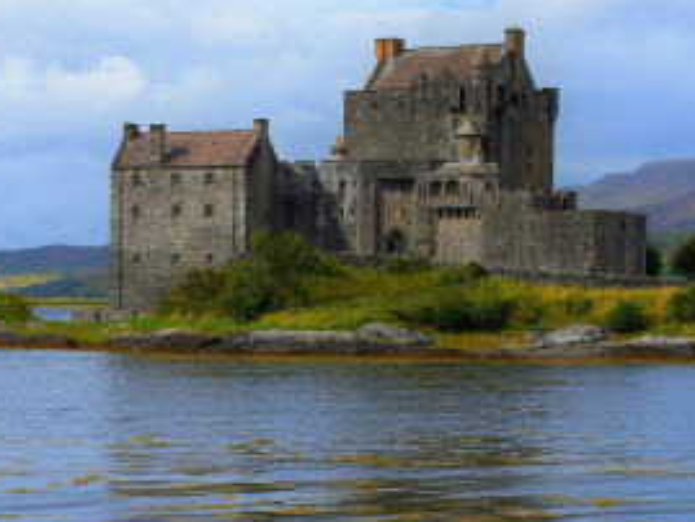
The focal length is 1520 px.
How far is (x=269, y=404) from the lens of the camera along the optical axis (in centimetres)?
4130

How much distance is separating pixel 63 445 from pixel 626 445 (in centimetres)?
1098

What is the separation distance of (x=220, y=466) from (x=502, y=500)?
19.4 feet

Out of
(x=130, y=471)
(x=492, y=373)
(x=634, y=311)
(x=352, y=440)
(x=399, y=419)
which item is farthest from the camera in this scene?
(x=634, y=311)

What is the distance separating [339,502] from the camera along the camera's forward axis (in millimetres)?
20589

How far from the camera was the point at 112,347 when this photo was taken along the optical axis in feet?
248

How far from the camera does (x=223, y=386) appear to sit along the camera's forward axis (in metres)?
49.7

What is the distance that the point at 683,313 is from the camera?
7168 cm

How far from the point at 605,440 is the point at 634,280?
149 ft

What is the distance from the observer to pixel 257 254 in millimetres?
77431

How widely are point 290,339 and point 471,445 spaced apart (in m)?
41.9

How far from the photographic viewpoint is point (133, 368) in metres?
61.3

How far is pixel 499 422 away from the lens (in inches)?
1403

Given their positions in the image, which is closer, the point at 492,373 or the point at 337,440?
the point at 337,440

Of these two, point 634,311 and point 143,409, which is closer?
point 143,409

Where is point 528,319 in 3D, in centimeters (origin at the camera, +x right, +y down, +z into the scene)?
(855, 278, 7331)

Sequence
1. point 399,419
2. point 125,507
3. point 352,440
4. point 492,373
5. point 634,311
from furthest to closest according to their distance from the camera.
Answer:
point 634,311 → point 492,373 → point 399,419 → point 352,440 → point 125,507

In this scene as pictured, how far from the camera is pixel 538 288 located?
247 feet

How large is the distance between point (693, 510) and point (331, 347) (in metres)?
50.2

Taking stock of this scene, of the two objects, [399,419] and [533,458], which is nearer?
[533,458]

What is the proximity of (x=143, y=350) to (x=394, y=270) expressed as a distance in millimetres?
13944

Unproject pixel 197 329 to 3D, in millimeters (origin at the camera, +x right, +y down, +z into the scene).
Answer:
(-7397, 3384, 74890)

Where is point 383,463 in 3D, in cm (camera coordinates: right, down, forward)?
(61, 346, 2604)
